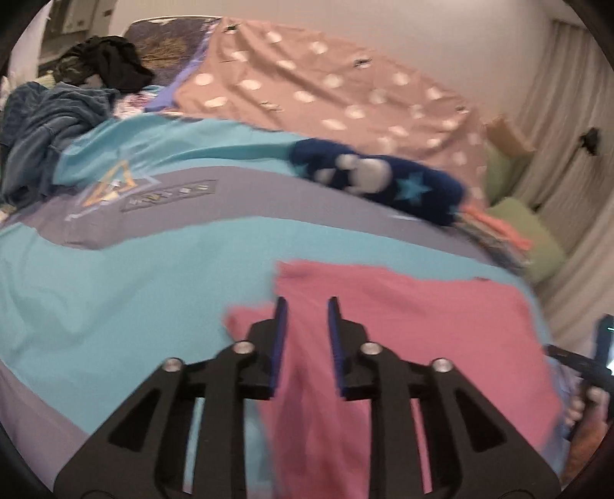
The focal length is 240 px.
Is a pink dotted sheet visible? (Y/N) Y
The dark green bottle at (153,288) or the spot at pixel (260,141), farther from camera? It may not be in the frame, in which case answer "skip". skip
